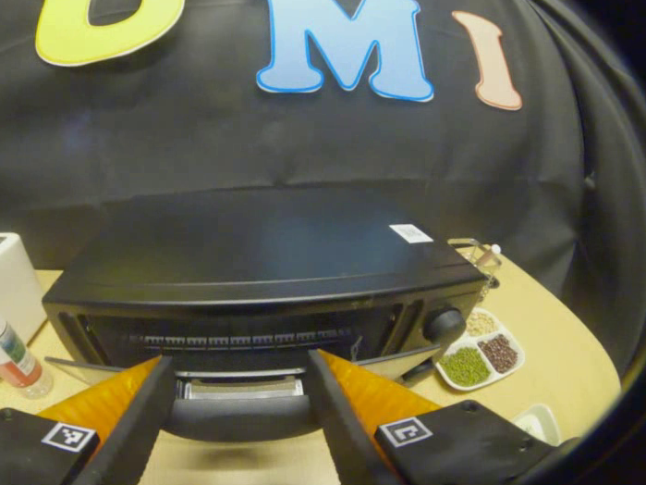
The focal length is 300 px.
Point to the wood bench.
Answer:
(566,359)

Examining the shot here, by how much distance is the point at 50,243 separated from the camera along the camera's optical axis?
1.406 feet

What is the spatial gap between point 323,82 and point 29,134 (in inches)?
22.52

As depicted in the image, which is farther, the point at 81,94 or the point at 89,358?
the point at 81,94

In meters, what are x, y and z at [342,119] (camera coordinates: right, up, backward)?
(0.047, 0.246, -0.496)

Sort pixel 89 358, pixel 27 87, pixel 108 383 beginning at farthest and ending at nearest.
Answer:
pixel 27 87 > pixel 89 358 > pixel 108 383

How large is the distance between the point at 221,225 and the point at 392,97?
0.438m

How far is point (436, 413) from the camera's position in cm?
8.1

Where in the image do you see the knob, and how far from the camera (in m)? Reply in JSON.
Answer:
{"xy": [444, 323], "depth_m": 0.228}

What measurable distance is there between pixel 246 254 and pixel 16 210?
578 millimetres

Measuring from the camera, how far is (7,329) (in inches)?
6.60

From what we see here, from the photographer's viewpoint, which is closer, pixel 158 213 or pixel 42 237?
pixel 158 213

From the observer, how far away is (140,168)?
0.431 m

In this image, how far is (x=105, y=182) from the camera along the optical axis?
1.371 feet

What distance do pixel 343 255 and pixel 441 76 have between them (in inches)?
21.21

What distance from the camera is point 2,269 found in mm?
224

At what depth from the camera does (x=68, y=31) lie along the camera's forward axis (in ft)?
0.793

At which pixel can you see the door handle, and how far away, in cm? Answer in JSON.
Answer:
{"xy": [240, 421], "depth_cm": 12.3}

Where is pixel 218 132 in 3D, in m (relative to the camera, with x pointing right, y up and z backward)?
(-0.168, 0.213, -0.447)

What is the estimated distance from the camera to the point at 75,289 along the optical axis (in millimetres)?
156
